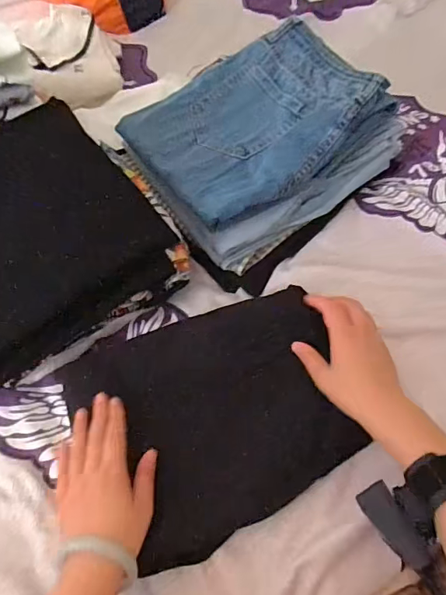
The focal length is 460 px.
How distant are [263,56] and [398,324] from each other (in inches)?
15.62

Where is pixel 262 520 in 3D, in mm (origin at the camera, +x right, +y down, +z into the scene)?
(38, 216, 442)

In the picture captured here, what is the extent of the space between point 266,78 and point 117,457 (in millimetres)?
503

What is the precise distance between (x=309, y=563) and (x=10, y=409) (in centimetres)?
35.7

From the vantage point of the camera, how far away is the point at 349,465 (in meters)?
0.468

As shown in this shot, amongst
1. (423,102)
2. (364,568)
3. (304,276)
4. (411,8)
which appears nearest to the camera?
(364,568)

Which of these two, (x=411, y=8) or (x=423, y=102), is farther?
(x=411, y=8)

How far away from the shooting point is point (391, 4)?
0.863 metres

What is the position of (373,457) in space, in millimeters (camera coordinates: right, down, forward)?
(152, 162, 462)

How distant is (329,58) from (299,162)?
0.177 metres

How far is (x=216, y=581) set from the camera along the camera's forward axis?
430 mm

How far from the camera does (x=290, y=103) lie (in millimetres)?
588

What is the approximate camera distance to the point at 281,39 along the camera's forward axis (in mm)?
619

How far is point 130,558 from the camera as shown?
383 millimetres

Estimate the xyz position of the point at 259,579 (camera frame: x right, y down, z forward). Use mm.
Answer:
(35, 264, 427)

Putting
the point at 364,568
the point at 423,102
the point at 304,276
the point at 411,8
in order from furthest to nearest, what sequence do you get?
the point at 411,8 > the point at 423,102 > the point at 304,276 > the point at 364,568

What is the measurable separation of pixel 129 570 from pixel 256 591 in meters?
0.129

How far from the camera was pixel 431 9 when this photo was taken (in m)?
0.830

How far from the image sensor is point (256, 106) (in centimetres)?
59.5

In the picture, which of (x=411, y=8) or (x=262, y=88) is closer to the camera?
(x=262, y=88)

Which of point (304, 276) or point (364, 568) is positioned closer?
point (364, 568)

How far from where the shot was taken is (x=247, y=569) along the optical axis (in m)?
0.431

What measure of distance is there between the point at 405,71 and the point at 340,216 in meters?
0.367
